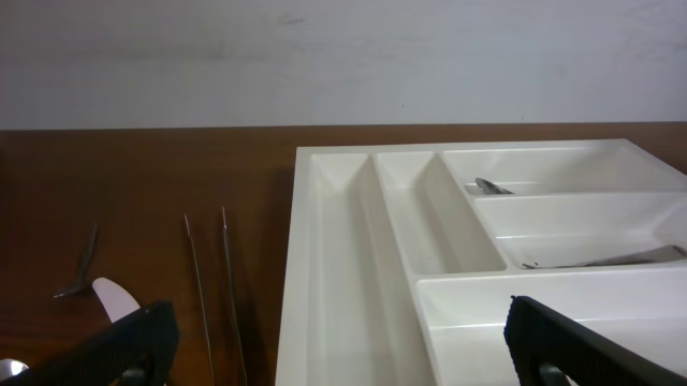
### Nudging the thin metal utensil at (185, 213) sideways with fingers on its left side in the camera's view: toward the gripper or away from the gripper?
toward the gripper

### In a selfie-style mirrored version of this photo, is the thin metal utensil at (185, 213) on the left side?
no

